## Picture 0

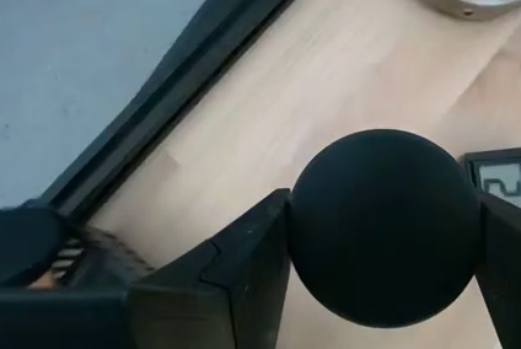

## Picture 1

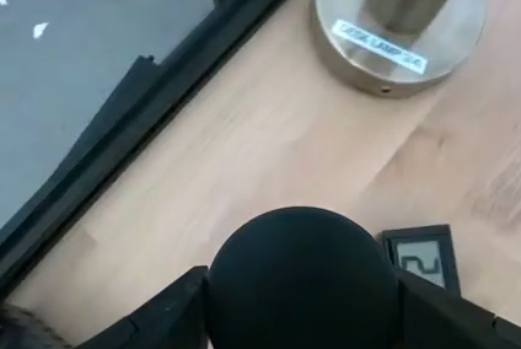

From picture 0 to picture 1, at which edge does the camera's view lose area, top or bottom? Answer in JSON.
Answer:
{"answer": "bottom"}
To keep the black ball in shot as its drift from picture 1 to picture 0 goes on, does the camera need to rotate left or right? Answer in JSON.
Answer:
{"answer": "right"}
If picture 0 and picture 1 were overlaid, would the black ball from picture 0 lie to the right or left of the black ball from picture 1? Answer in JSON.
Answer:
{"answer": "right"}
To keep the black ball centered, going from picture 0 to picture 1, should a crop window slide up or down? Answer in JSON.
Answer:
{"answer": "down"}
